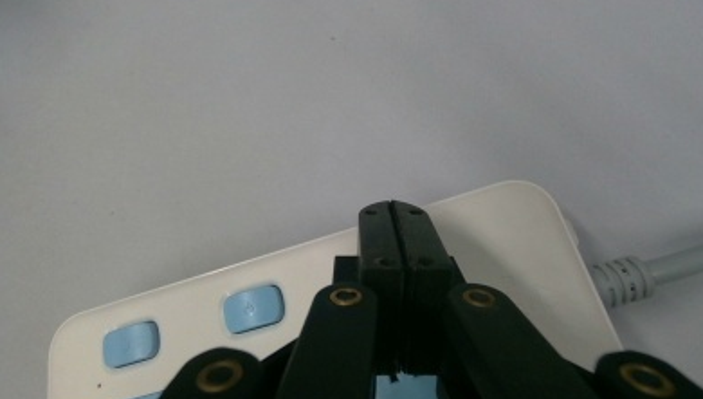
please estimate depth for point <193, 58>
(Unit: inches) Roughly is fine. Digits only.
8

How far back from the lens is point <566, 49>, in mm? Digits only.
149

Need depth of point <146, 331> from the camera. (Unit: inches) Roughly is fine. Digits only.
5

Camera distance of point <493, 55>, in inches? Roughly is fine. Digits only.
6

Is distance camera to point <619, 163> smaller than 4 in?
no

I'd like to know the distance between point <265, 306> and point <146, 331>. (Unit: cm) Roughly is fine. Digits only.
4

